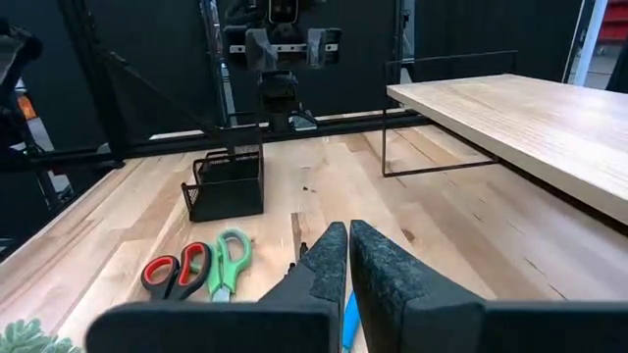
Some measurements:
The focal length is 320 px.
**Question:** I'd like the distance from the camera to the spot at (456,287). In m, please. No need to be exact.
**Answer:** I'd estimate 0.06 meters.

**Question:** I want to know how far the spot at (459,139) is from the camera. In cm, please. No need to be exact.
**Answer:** Depth: 66 centimeters.

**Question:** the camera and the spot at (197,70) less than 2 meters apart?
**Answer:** Yes.

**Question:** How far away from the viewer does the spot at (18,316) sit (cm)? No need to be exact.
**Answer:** It's about 31 centimeters away.

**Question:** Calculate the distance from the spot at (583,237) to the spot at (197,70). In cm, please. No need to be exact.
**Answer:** Around 146 centimeters.

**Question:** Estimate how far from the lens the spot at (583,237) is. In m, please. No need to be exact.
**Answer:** 0.35 meters or so.

